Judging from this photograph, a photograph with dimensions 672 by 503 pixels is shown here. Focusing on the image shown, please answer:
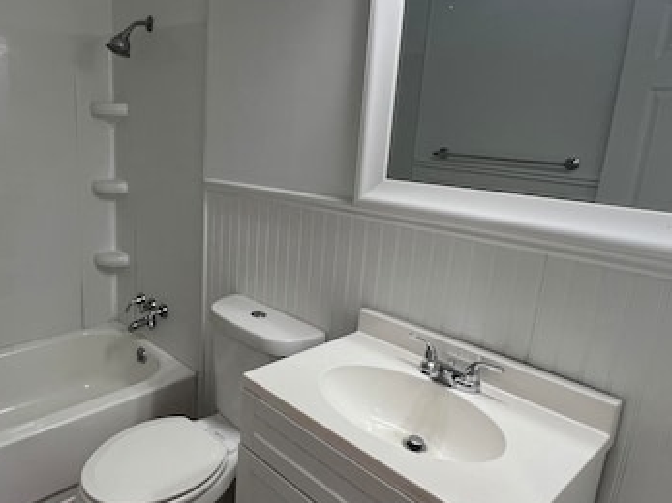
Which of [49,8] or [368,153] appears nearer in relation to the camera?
[368,153]

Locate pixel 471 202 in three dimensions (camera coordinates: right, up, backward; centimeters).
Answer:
(29, 11, -123)

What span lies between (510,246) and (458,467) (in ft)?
1.62

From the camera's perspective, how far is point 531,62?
1.18 m

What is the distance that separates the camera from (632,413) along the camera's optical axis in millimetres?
1120

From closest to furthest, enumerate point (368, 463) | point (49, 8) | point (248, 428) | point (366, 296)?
point (368, 463) → point (248, 428) → point (366, 296) → point (49, 8)

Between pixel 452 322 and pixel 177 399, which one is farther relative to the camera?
pixel 177 399

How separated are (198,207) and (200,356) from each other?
0.62 meters

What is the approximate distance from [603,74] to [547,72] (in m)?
0.10

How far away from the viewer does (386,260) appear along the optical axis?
1.40 m

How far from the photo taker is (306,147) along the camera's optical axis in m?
1.52

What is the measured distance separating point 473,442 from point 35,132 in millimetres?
2017

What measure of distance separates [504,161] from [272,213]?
72cm

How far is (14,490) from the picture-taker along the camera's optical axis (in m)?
1.50

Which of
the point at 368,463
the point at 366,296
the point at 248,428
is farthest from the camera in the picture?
the point at 366,296

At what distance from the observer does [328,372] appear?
1.23 meters

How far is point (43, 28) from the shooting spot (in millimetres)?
1904

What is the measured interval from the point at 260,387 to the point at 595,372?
68cm

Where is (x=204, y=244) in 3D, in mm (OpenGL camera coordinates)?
(-529, 27, -1882)

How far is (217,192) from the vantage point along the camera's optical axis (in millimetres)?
1796

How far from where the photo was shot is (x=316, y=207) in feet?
4.99

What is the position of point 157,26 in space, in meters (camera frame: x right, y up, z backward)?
(-0.74, 0.93, -1.92)

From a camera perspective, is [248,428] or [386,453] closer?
[386,453]
